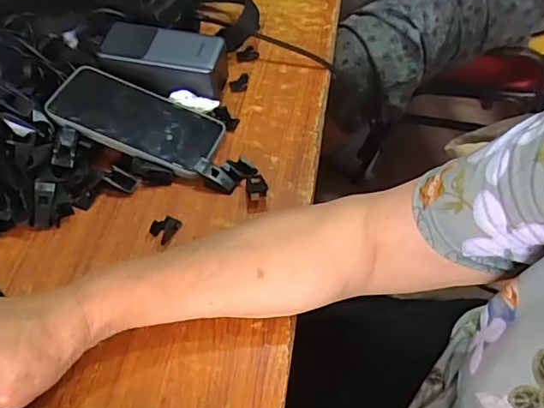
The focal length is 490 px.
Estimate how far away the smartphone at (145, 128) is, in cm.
48.3
